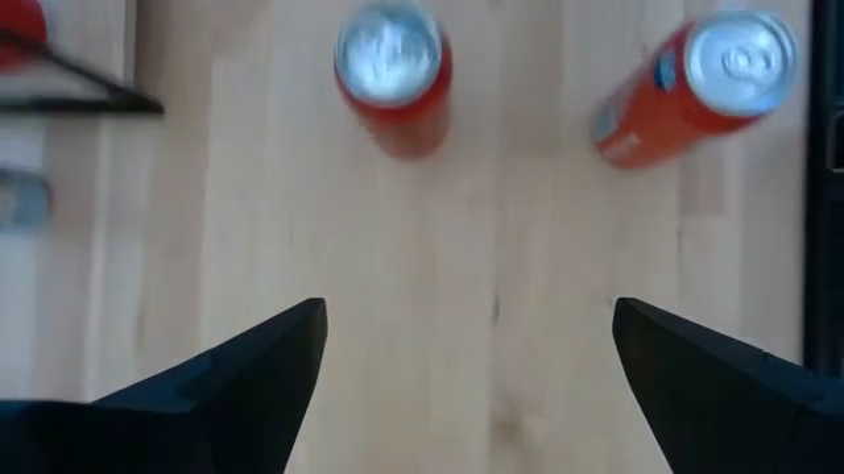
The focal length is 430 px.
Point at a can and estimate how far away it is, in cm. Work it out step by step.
Location: (714, 80)
Edge pixels: (671, 34), (713, 136)
Size in the image = √((713 - 671)² + (136 - 34)²) = 110 px
Real size ≈ 5.9 cm
Distance from the camera = focal length × real size / size in the image = 430 × 5.9 / 110 = 23.1 cm
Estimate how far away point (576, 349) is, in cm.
33.0
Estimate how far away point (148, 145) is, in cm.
34.8
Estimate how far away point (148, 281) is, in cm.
34.3
